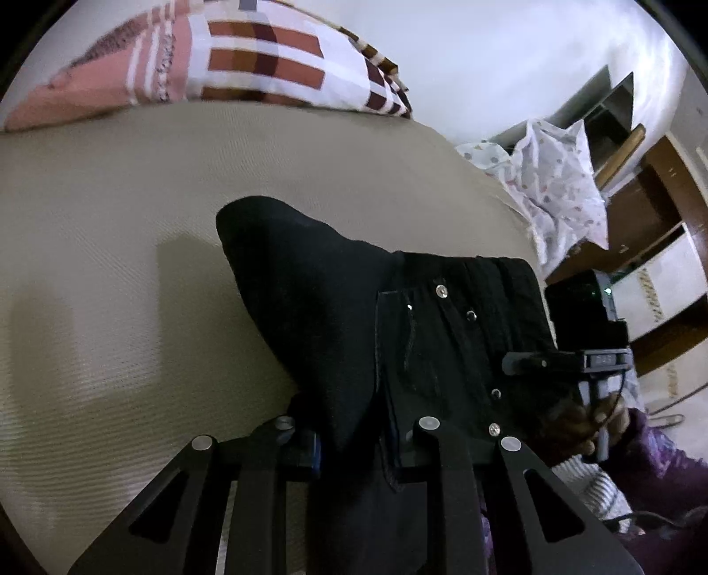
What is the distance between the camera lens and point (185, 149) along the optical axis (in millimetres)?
198

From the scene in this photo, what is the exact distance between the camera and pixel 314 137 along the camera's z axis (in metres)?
0.301

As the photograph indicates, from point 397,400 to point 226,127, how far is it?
309 millimetres

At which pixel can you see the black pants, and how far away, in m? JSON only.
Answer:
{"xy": [336, 319], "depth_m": 0.109}

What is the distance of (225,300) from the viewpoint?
16.7 centimetres

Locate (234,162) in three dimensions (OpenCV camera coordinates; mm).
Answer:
(-116, -132, 221)

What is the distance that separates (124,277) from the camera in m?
0.135

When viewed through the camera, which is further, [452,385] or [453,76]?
[453,76]

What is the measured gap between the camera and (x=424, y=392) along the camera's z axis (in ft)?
0.457

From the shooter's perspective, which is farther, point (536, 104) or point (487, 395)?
point (536, 104)

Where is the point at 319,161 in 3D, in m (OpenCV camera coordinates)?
(-0.040, -0.157, 0.282)

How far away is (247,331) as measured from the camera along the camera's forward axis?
0.545 ft

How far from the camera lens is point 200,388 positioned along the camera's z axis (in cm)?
13.6

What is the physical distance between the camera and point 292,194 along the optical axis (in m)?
0.238

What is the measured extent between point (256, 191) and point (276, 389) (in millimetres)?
168

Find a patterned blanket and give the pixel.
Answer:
(248, 61)

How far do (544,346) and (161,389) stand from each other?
25.1 centimetres

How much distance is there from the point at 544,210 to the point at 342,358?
3.531 feet

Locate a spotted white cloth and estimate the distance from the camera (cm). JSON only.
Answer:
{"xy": [552, 186], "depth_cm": 77.6}

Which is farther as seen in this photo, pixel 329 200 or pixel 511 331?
pixel 329 200
